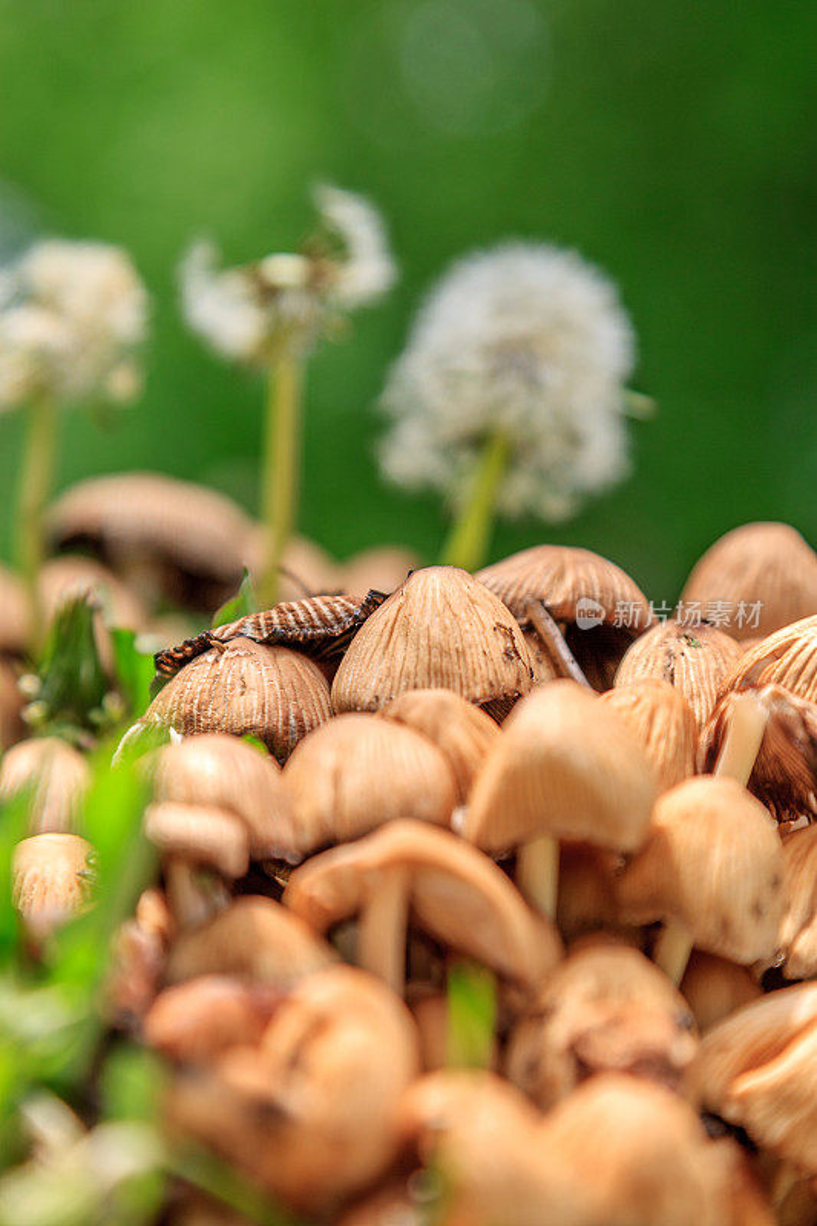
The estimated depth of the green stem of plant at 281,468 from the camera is 10 in.
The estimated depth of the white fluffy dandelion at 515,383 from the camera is 10 in.
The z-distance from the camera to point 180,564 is 10 in.
